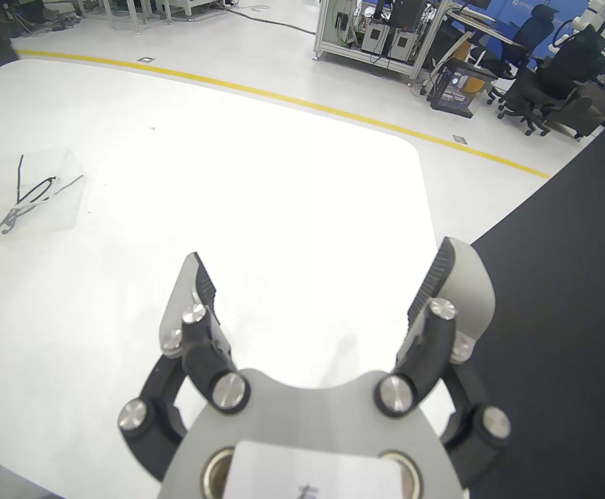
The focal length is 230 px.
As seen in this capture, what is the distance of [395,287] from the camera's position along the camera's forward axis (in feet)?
0.901

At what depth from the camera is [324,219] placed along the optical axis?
1.028 feet

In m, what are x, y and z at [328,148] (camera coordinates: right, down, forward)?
(0.024, -0.173, 0.415)

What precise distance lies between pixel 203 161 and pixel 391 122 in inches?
83.29

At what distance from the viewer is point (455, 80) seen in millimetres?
2191

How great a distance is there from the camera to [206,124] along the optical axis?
0.387 m

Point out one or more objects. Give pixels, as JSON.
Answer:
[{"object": "clear pouch", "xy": [60, 213]}]

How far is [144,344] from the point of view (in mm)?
188

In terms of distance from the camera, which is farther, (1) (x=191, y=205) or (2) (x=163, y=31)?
(2) (x=163, y=31)

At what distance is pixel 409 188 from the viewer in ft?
1.287

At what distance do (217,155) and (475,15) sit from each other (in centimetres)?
335.5

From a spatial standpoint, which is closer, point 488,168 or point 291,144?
point 291,144

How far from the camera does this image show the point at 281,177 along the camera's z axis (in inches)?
13.63

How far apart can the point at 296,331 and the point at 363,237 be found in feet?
0.505

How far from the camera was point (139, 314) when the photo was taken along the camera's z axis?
20.1 cm

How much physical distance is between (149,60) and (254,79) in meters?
1.026

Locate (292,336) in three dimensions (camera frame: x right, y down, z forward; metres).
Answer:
(-0.022, 0.092, 0.219)

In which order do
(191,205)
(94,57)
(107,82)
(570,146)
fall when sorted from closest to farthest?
(191,205) < (107,82) < (94,57) < (570,146)
